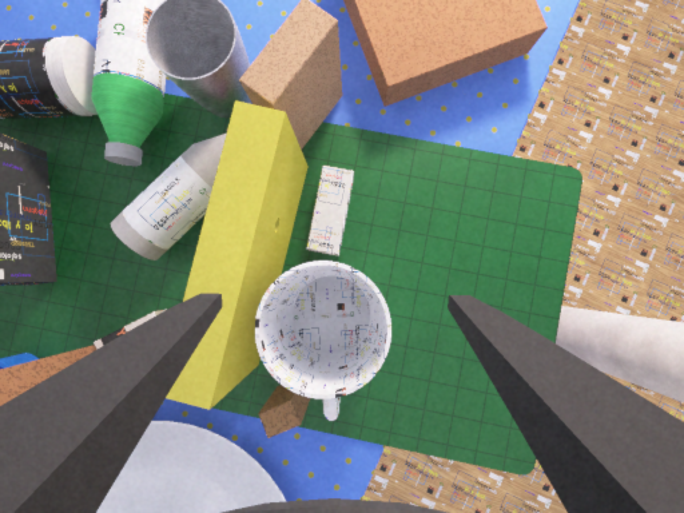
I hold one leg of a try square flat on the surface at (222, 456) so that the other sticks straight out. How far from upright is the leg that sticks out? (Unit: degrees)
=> 17
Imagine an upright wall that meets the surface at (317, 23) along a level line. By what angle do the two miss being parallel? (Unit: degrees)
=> 90
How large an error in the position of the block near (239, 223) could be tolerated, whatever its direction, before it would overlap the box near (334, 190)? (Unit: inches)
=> 0.7
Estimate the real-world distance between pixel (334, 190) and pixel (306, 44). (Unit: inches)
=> 4.8
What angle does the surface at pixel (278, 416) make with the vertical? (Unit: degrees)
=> 89
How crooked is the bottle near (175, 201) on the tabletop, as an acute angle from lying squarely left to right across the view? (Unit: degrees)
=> 44
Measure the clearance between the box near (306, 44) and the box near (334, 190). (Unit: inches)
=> 1.3
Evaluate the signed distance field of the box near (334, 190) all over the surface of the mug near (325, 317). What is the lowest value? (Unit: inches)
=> 0.6
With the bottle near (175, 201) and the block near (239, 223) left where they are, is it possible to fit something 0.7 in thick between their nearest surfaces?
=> No.
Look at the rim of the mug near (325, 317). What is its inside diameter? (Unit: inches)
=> 3.5
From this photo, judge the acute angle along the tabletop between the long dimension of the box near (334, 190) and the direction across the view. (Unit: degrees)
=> 79
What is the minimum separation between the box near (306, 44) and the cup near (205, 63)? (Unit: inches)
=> 1.2
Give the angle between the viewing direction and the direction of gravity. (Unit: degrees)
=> 4
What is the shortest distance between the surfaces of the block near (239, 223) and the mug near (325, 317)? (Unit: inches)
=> 0.4
